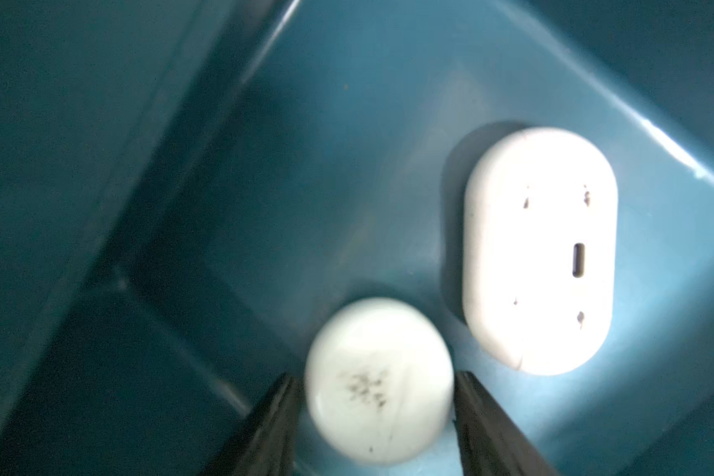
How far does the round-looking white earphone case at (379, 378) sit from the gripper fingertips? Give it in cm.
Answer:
1.3 centimeters
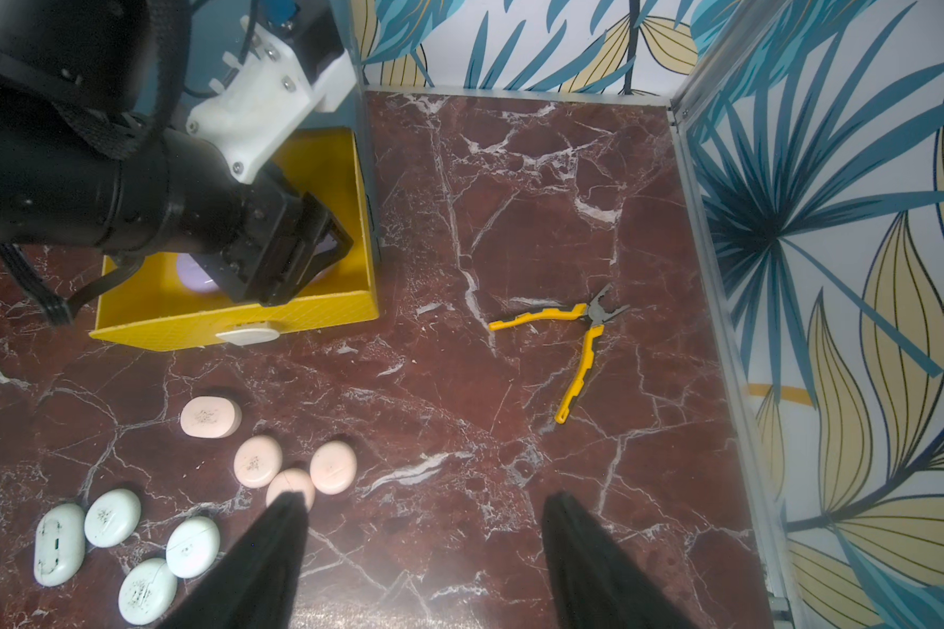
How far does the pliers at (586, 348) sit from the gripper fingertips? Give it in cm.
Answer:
38.8 centimeters
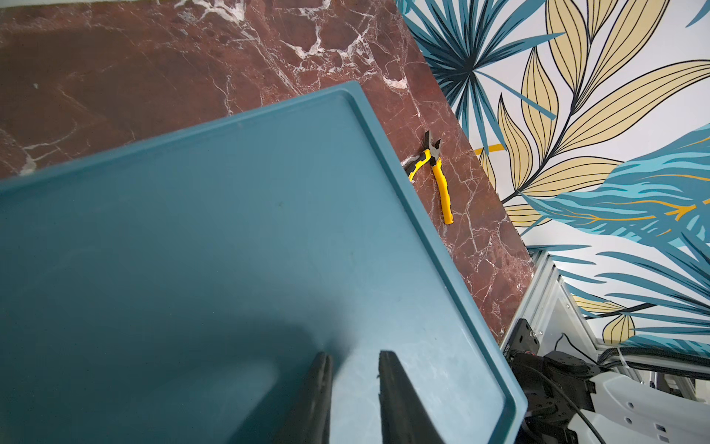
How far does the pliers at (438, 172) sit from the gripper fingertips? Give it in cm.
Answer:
44.6 centimeters
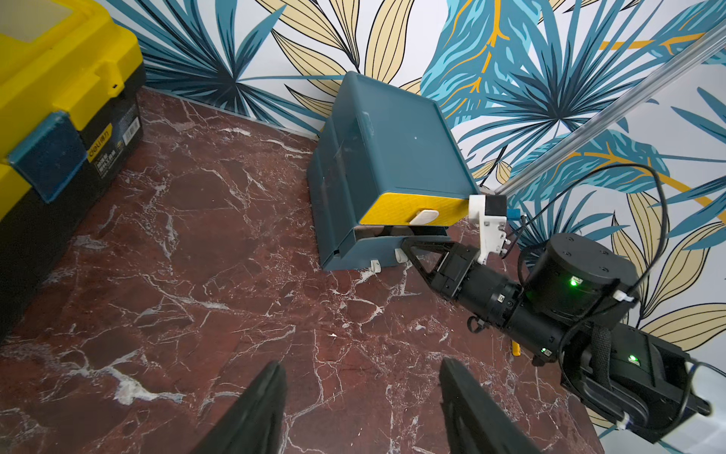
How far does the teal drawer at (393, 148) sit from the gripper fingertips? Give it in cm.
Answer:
29.5 centimeters
